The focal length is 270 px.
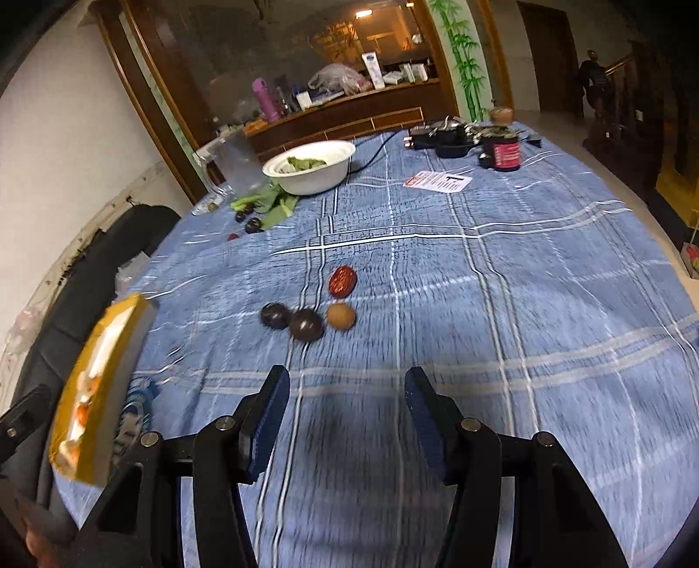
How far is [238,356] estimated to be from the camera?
22.5cm

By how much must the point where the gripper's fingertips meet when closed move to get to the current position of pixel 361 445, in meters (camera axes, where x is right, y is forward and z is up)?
(0.008, 0.013, -0.048)

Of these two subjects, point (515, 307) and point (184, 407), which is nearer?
point (515, 307)

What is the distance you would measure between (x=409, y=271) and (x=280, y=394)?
0.160 metres

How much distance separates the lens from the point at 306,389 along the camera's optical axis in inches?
7.17

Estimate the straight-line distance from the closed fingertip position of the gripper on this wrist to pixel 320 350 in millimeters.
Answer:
75

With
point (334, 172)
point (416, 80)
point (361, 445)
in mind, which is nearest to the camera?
point (361, 445)

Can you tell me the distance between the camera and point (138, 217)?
3.376ft

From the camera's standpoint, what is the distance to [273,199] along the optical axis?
40.9 cm

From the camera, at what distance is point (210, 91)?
3.218 ft

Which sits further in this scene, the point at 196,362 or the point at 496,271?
the point at 196,362

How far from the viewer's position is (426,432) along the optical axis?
85mm

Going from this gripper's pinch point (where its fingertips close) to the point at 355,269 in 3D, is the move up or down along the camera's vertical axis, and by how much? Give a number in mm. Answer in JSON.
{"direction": "up", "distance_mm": 66}

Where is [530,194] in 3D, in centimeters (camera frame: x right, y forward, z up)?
(21.5, 23.8, 12.4)

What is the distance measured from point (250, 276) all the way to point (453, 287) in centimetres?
20.4

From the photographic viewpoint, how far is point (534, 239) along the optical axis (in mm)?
199

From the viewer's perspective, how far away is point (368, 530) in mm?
105

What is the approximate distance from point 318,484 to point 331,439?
0.031 metres

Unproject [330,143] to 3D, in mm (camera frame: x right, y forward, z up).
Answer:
(-25, 415, 278)

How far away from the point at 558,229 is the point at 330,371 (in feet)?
0.821

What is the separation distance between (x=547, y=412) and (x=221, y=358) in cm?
26.2

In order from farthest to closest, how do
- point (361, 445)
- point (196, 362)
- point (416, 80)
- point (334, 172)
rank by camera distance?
point (416, 80) → point (334, 172) → point (196, 362) → point (361, 445)

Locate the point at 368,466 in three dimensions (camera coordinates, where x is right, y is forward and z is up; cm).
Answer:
(1.3, 13.3, -9.4)

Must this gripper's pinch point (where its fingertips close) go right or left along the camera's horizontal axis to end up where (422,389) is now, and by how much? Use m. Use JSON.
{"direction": "right", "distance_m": 0.030}

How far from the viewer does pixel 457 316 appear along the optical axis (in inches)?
7.12

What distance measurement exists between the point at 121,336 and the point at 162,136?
1.483 m
